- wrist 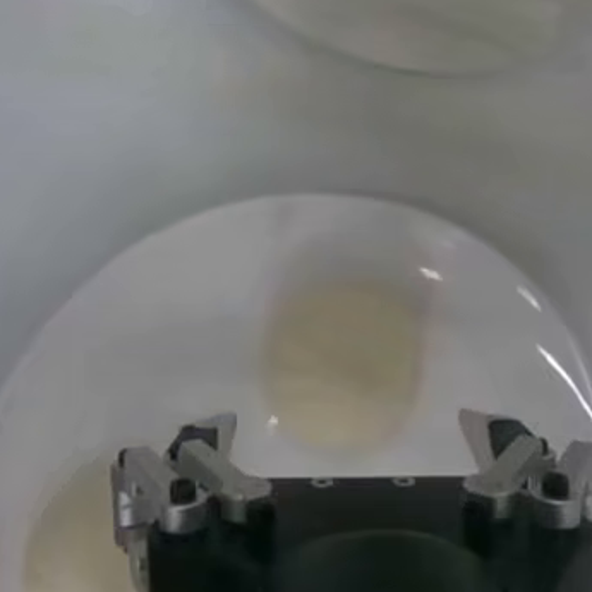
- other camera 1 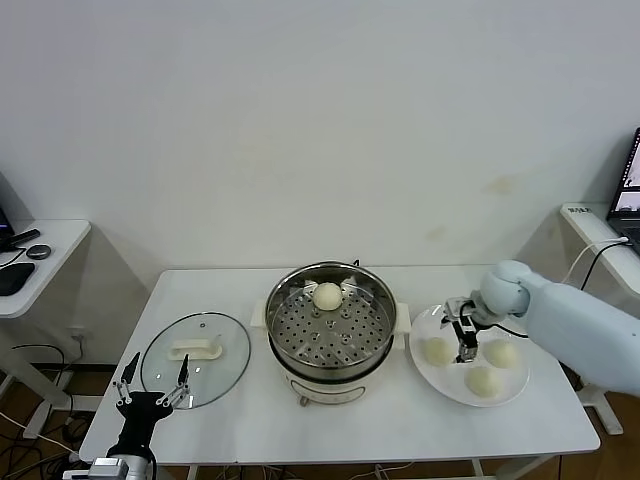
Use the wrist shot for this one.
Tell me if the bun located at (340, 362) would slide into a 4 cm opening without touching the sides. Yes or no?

no

